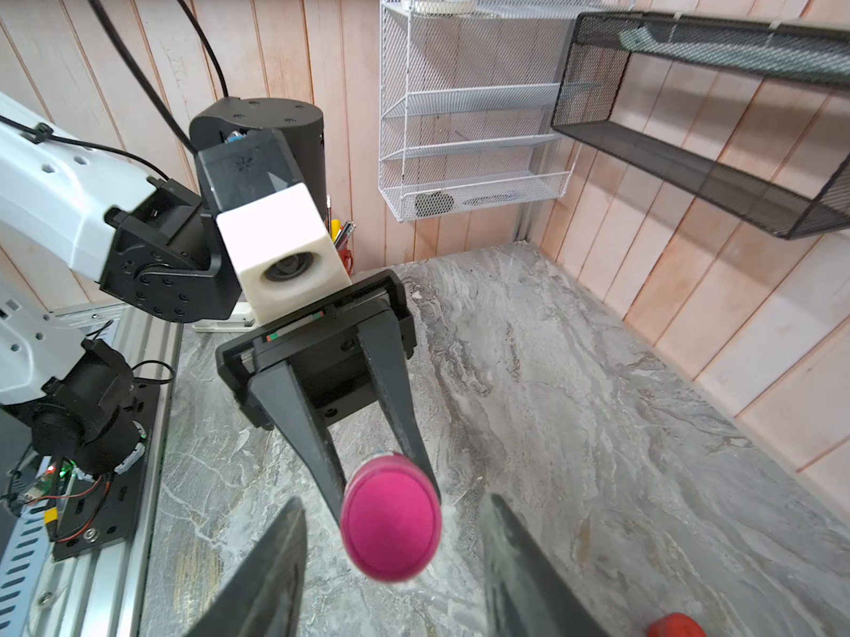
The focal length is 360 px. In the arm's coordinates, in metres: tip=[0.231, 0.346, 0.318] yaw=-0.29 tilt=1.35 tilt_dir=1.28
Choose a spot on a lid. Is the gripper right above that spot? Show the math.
Lid: pixel (390, 529)
Going straight down, the gripper lands at: (398, 547)
Offset right in the picture ≈ -0.003 m
Offset up in the picture ≈ 0.004 m
Picture right, in the arm's axes = (cos(yaw), sin(yaw)) = (cos(-0.29), sin(-0.29)) = (0.958, -0.286)
Picture up, in the arm's axes = (-sin(yaw), cos(yaw)) = (0.286, 0.958)
Move = offset right × picture right + offset up × picture up = -0.003 × (0.958, -0.286) + 0.004 × (0.286, 0.958) = (-0.002, 0.005) m
New position = tip + move = (0.231, 0.346) + (-0.002, 0.005) = (0.229, 0.351) m
Length of the move = √((-0.002)² + 0.005²) = 0.005 m
Lined up (within 0.02 m)? 0.005 < 0.02, so yes
